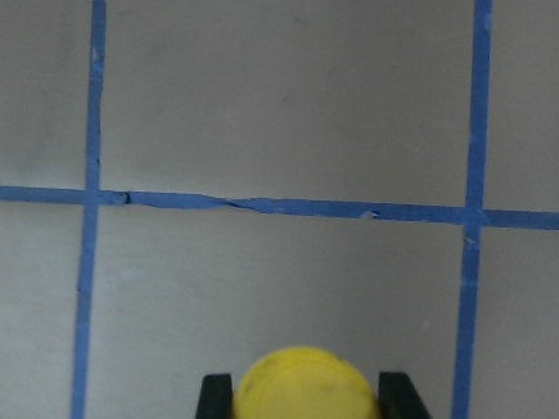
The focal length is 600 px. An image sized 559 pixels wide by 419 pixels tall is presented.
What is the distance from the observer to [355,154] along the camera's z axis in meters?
0.363

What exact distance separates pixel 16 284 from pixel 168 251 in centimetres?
10.9

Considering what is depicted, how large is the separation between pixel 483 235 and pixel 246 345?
0.519 ft

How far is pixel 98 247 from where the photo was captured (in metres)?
0.387

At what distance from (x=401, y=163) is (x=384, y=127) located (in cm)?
2.4

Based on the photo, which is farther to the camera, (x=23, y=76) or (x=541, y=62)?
(x=23, y=76)

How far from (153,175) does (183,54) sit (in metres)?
0.079

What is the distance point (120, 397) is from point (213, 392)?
0.877 feet

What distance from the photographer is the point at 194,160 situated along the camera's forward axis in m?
0.377

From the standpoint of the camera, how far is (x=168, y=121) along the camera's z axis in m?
0.378

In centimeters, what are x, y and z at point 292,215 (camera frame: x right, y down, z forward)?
(0.8, 0.4, 37.0)

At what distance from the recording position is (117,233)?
1.263 ft

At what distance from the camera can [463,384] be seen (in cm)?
35.9

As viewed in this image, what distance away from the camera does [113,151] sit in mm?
384

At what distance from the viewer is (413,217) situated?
0.360m

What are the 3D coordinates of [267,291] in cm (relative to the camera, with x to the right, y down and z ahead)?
(-0.7, 5.1, 37.3)

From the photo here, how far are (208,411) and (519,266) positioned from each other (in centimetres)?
26.6

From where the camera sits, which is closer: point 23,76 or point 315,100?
point 315,100

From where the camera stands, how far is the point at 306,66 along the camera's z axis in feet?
1.200

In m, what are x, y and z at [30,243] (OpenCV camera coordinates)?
(-0.166, 0.023, 0.393)

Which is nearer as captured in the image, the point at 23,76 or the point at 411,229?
the point at 411,229
